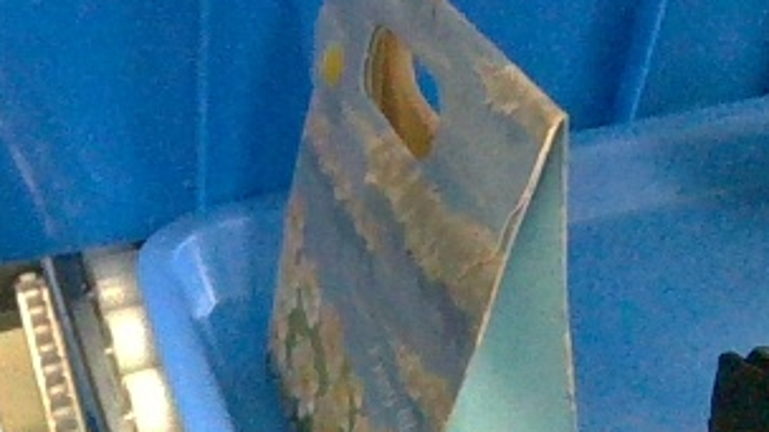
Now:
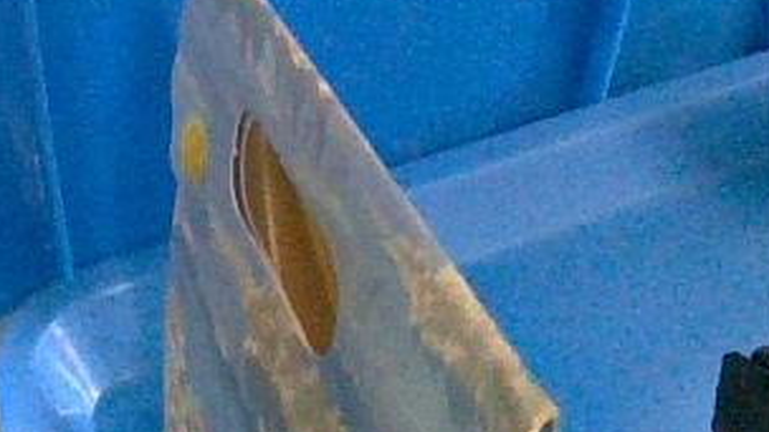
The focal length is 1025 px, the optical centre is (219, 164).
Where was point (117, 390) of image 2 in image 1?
[226, 303]
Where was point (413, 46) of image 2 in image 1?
hidden
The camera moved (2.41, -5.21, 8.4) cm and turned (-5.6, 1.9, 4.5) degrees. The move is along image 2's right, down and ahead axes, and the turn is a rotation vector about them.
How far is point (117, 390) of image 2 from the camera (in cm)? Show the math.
In image 1: (226, 303)
Lens distortion: small
With the camera's turn undone = (226, 303) rotated by (5.6, -1.9, -4.5) degrees = (199, 202)
Disparity in y = 202 - 390 = -188 px
Pixels from centre = 202 - 164 = 38 px
Depth = (focal length × move down - pixels from centre × move ahead) / disparity = (1025 × (-5.21) - 38 × 8.4) / (-188) = (-5340.25 - 319.2) / (-188) = -5659.45 / (-188) = 30.1 cm
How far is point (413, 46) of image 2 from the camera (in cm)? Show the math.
In image 1: hidden, so can't triangulate
Estimated depth ≈ 32.1 cm
